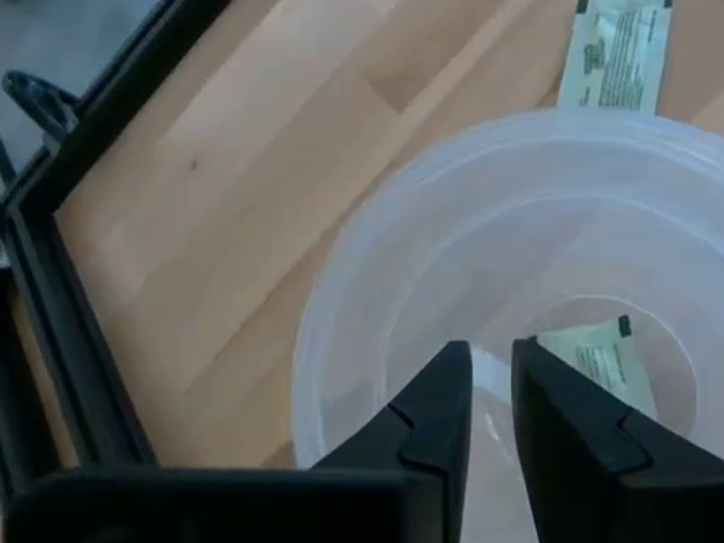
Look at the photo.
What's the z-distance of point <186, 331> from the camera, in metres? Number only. 0.261
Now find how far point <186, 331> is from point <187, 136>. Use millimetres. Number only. 109
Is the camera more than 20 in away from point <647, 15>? nope
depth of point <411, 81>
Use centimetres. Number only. 23.0
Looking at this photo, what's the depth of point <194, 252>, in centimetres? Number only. 27.2
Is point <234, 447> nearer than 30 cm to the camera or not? yep
